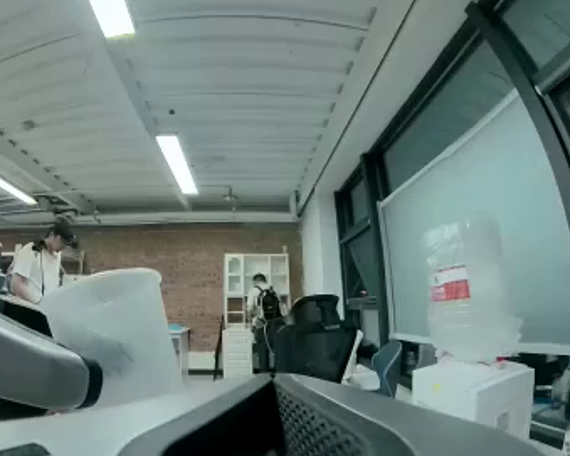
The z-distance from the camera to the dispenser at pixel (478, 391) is 0.5 m.
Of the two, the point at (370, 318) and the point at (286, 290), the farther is the point at (286, 290).
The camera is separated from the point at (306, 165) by 3.4 m.
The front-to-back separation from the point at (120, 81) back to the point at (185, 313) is 1.9 m.
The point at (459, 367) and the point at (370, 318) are 2.1 m apart.
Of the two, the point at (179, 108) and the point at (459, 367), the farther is the point at (179, 108).
